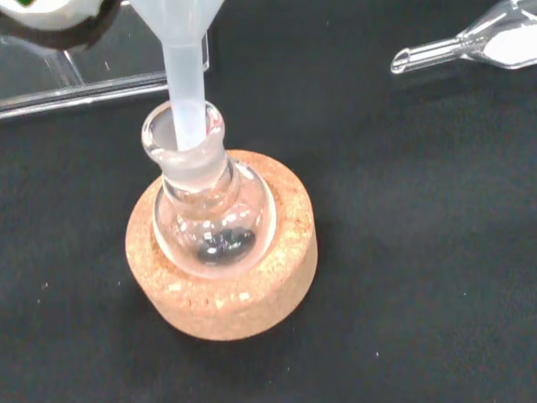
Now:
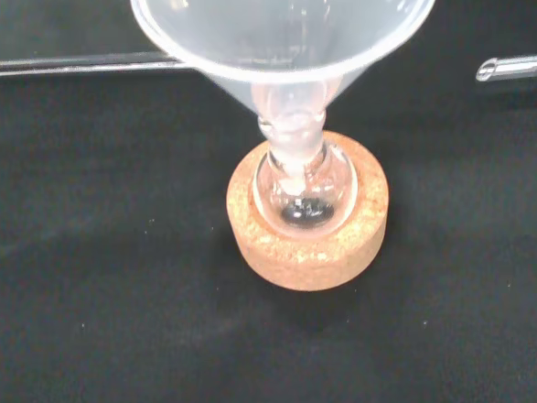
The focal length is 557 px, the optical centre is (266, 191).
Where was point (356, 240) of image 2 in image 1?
[282, 269]
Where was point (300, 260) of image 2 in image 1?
[219, 305]
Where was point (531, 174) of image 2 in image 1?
[467, 165]
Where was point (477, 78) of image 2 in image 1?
[393, 71]
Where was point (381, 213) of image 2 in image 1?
[307, 233]
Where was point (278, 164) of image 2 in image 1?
[177, 194]
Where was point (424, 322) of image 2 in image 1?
[377, 353]
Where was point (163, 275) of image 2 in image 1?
[63, 350]
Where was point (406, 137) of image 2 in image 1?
[327, 145]
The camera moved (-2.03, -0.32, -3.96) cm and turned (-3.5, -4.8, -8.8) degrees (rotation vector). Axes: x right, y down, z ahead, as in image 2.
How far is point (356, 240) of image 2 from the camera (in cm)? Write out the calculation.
Same point in image 1: (282, 269)
Lens distortion: small
Corrected for the turn = (282, 269) rotated by (3.5, 4.8, 8.8) degrees = (319, 240)
Parallax in x = 319 - 356 = -37 px
Pixels from centre = 319 - 266 = 53 px
Depth = (focal length × move right - pixels from centre × move ahead) / parallax = (557 × (-2.03) - 53 × (-3.96)) / (-37) = (-1130.71 - (-209.88)) / (-37) = -920.83 / (-37) = 24.9 cm
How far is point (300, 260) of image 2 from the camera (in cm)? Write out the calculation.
Same point in image 1: (219, 305)
Lens distortion: small
Corrected for the turn = (219, 305) rotated by (3.5, 4.8, 8.8) degrees = (252, 265)
Parallax in x = 252 - 300 = -48 px
Pixels from centre = 252 - 266 = -14 px
Depth = (focal length × move right - pixels from centre × move ahead) / parallax = (557 × (-2.03) - (-14) × (-3.96)) / (-48) = (-1130.71 - 55.44) / (-48) = -1186.15 / (-48) = 24.7 cm
